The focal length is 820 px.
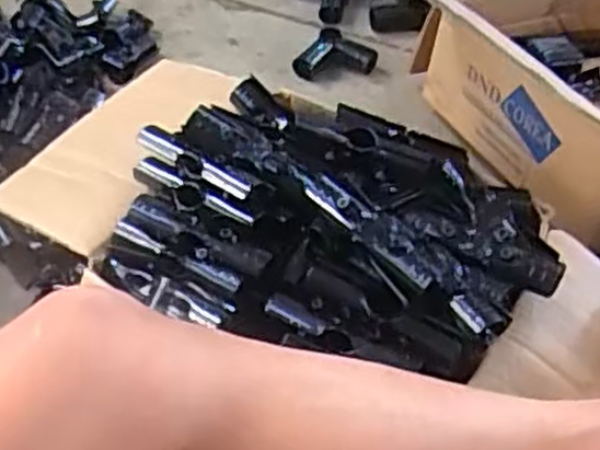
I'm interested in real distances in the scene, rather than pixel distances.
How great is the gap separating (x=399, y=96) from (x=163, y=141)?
1.297 ft

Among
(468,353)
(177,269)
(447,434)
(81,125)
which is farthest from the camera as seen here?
(81,125)

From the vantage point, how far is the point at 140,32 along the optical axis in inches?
42.62

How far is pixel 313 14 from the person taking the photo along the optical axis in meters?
1.14

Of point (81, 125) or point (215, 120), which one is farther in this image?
point (81, 125)

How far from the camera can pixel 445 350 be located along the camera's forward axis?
24.15 inches

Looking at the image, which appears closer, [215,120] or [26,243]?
[215,120]

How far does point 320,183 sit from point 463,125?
0.36 metres

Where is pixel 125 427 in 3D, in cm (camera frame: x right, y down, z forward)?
(-10.0, 11.6, 45.9)

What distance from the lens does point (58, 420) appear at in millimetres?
452

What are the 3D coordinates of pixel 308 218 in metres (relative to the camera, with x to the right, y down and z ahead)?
(0.006, -0.005, 0.659)

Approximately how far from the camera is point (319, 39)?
1.07 meters

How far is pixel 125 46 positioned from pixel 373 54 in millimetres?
312

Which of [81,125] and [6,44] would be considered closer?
[81,125]

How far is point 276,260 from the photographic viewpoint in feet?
2.15

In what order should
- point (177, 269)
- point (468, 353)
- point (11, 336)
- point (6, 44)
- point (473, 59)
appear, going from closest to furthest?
point (11, 336) < point (468, 353) < point (177, 269) < point (473, 59) < point (6, 44)

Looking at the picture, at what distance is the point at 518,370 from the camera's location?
0.64 metres

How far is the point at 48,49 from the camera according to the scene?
101.6 cm

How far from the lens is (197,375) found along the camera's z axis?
0.48 meters

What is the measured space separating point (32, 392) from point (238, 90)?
0.41 m

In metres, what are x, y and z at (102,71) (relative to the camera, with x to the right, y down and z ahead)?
(-0.245, -0.189, 1.018)

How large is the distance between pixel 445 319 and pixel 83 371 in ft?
0.93

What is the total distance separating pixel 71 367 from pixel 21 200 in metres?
0.33
